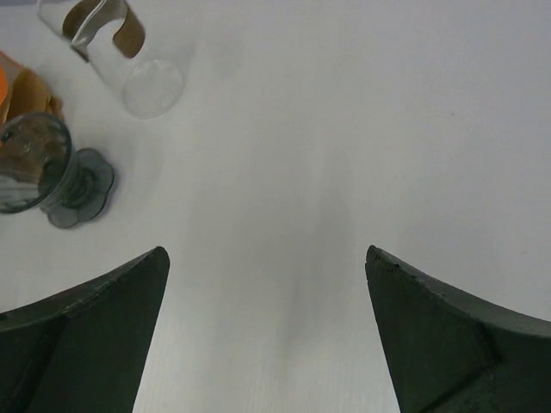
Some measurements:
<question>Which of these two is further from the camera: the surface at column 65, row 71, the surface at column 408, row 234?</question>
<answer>the surface at column 65, row 71</answer>
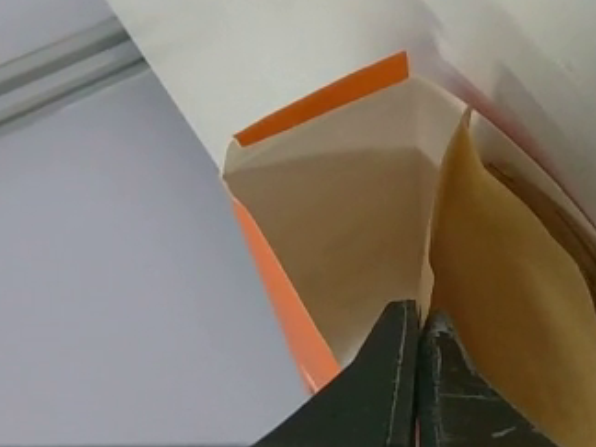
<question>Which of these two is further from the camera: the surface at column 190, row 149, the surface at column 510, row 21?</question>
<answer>the surface at column 190, row 149</answer>
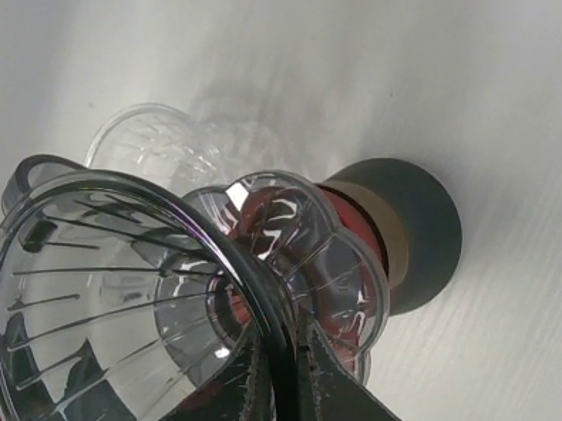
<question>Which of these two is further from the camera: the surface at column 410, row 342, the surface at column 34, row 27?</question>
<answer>the surface at column 34, row 27</answer>
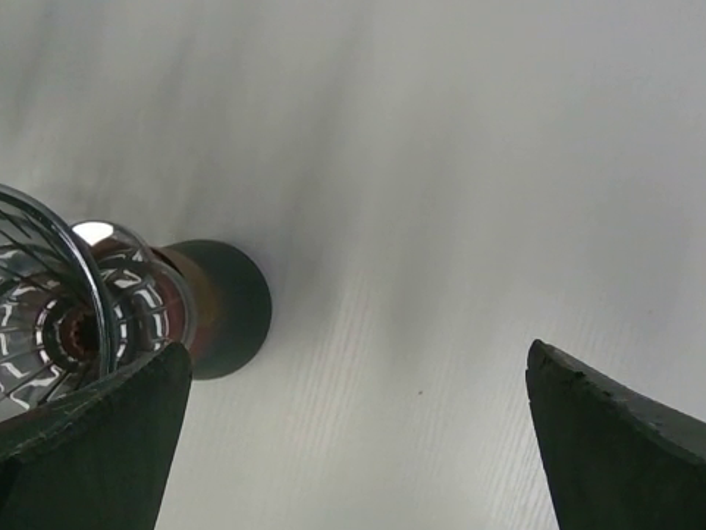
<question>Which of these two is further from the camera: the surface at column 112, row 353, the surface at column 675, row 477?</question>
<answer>the surface at column 112, row 353</answer>
